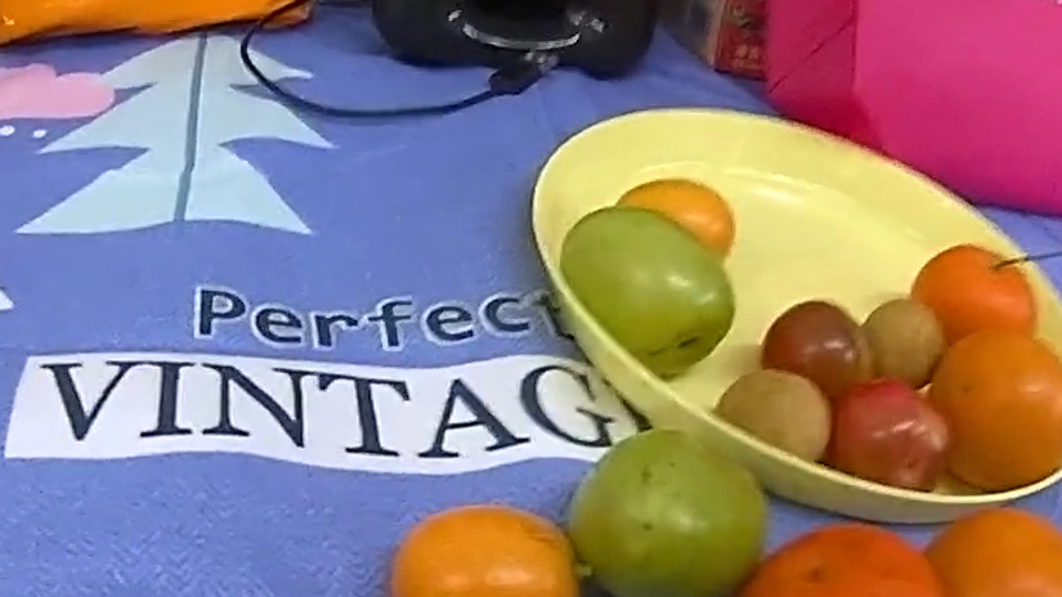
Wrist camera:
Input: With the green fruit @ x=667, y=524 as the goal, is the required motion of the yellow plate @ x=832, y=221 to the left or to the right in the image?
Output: left
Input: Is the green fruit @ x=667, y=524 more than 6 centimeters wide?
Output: Nope
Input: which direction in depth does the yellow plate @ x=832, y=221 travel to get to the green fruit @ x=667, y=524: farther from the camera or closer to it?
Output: closer
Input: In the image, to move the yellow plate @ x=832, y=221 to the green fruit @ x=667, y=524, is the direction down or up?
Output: down
